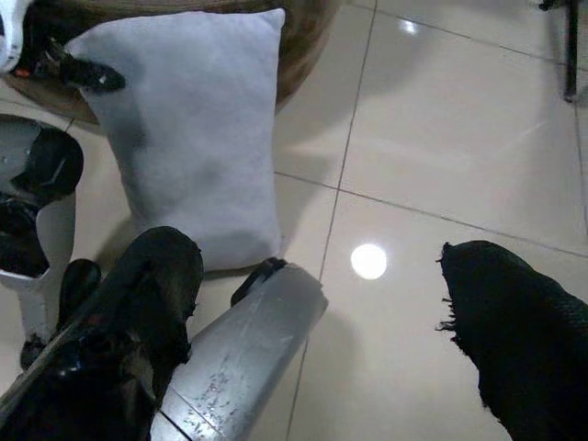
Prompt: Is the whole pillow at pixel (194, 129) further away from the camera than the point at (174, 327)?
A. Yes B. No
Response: A

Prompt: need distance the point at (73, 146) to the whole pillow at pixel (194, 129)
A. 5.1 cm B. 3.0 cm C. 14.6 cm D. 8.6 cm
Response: C

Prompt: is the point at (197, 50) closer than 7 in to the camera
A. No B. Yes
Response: A

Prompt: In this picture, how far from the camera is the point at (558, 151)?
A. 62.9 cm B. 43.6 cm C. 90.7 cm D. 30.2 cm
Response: C

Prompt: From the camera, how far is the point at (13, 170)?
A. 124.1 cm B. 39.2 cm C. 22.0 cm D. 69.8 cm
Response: B

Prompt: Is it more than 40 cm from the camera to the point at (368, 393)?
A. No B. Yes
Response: B

